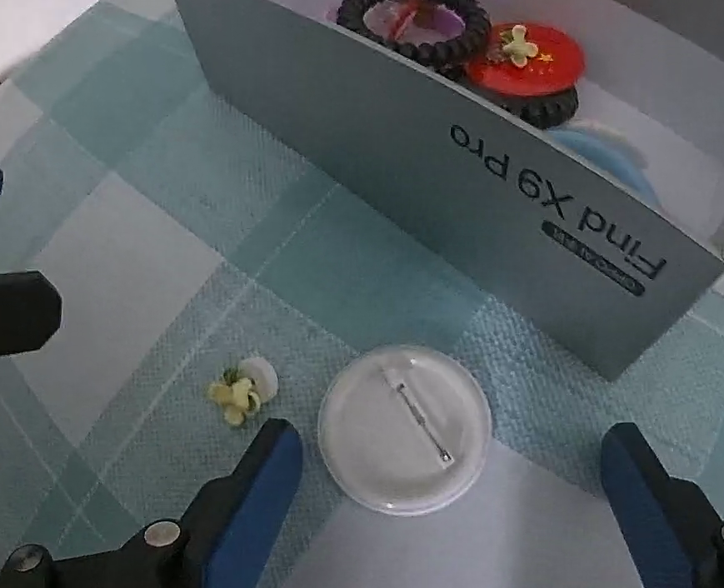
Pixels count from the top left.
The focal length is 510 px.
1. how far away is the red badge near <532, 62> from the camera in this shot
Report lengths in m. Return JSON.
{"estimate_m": 0.150}
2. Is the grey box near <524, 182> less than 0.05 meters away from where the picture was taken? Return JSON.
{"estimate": false}
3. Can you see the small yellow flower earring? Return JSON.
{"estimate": true}
